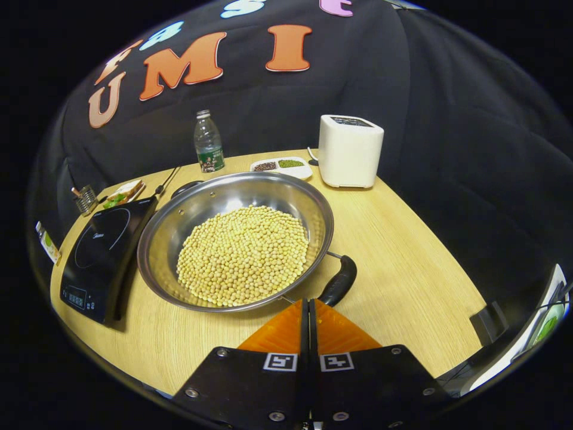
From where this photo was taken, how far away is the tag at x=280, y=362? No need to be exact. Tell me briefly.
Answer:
Relative to the camera, the tag at x=280, y=362 sits at a depth of 6 cm.
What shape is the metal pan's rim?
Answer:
Round
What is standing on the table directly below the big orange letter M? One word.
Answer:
Bottle
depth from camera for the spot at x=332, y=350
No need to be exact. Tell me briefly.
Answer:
The z-distance from the camera to the spot at x=332, y=350 is 7 cm.
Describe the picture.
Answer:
A fisheye view shows a gripper with orange fingers in front of a metal pan full of yellowish beans on a light wooden table, with a black cooktop, a bottle and a white appliance nearby and colourful letters on a dark curtain behind.
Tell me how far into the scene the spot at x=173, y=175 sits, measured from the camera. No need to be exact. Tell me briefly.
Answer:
Seen from the camera, the spot at x=173, y=175 lies at a depth of 54 cm.
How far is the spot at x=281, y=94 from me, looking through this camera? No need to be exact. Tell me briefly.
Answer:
The distance between the lens and the spot at x=281, y=94 is 56 cm.
